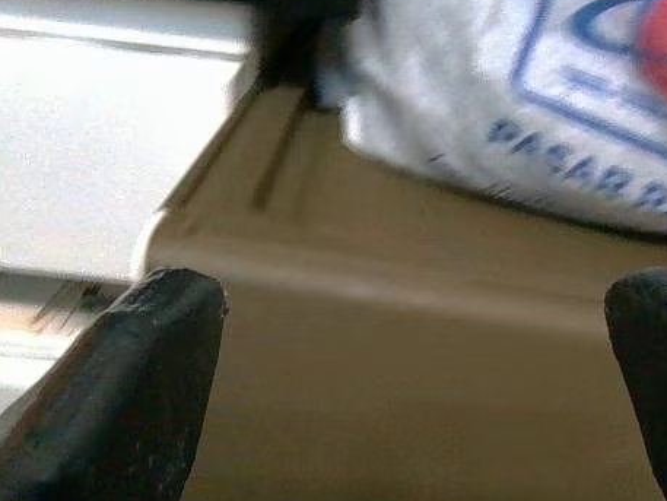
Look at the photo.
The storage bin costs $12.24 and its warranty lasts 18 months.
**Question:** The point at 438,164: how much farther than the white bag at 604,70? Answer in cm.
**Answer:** approx. 6.0 centimeters

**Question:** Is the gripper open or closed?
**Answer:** The gripper is open.

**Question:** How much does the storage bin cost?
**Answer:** The storage bin costs $12.24.

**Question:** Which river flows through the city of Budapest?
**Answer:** The Danube

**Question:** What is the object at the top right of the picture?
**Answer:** A white bag with blue printing

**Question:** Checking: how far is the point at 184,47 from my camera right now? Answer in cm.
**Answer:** approx. 31.7 centimeters

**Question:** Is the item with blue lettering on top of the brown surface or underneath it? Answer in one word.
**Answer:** On

